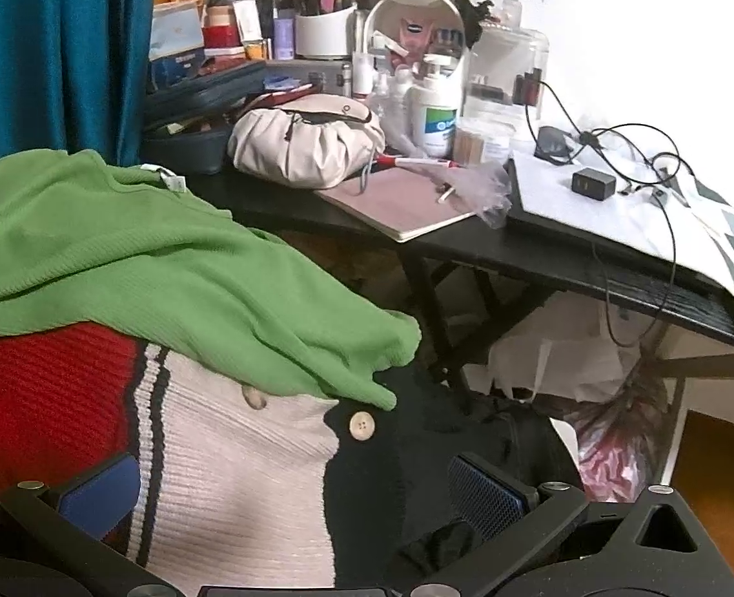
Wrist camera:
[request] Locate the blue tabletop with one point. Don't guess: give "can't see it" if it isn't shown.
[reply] can't see it
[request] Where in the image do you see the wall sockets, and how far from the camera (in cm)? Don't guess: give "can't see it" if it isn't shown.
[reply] can't see it
[request] how far is it pixel (x=117, y=408) to pixel (x=90, y=48)
Answer in cm.
[reply] 55.3 centimeters
[request] Can the camera see the cluttered tabletop right now? Return a boolean.
[reply] true
[request] Is pixel (x=267, y=165) in excess of 40 centimeters from the lens? Return a boolean.
[reply] true
